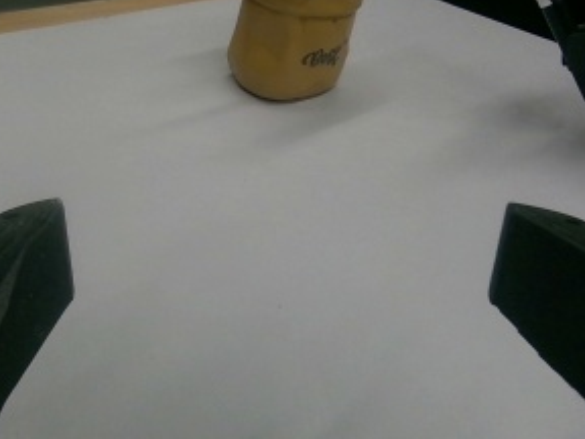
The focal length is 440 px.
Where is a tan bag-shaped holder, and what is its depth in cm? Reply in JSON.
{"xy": [287, 51], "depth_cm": 27.6}
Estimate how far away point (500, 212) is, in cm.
24.1
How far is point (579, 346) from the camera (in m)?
0.072
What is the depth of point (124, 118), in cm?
27.0
